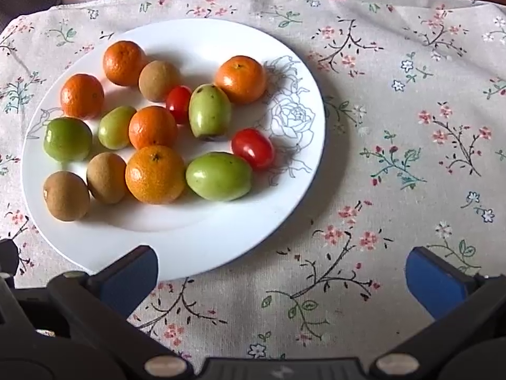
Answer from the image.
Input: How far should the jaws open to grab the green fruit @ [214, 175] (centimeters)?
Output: Side to side, the width of the green fruit @ [214, 175] is about 2.6 cm.
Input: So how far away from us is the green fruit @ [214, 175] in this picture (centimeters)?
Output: The range from the camera to the green fruit @ [214, 175] is 20.7 cm.
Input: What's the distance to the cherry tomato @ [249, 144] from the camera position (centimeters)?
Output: The distance between the lens and the cherry tomato @ [249, 144] is 22.3 cm.
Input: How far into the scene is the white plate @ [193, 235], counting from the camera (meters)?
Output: The white plate @ [193, 235] lies at roughly 0.209 m from the camera.
